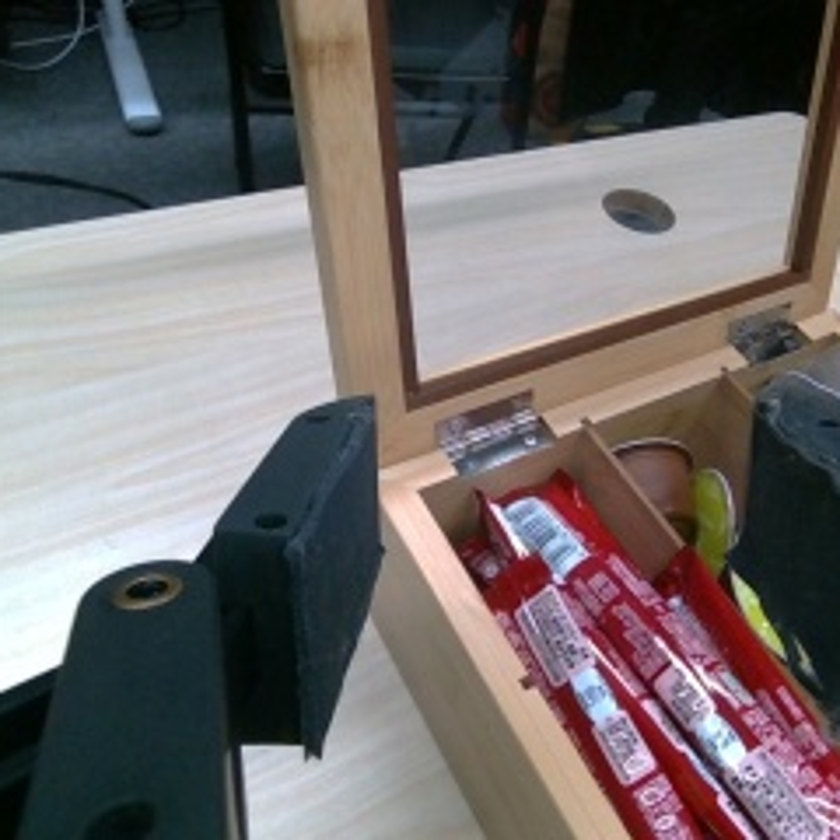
Question: What's the minimum gripper opening that fits around the small metal hinge at (498, 428)?
Answer: 19 mm

Question: how far is the lid at (547, 271) from the small metal hinge at (498, 428) in real life
Answer: 56 mm

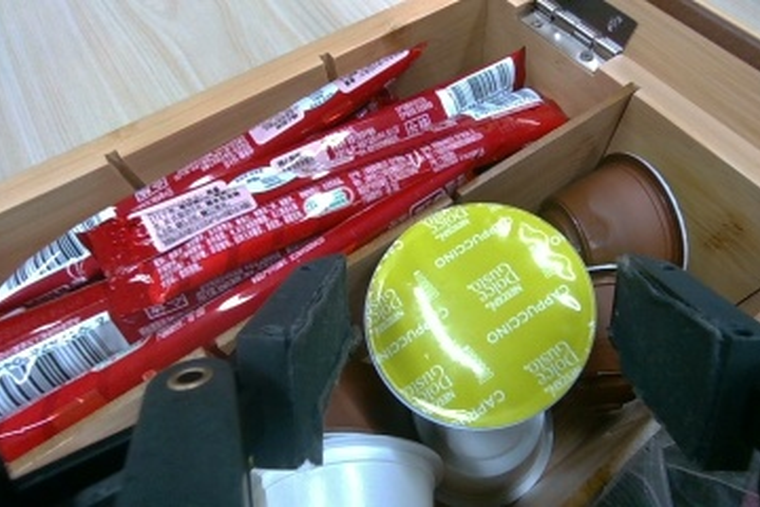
Question: What's the minimum gripper opening that fits around the yellow-green foil lid?
Answer: 52 mm

Question: how far is the small metal hinge at (581, 26) from the yellow-green foil lid at (480, 322) in real life
Answer: 114 mm

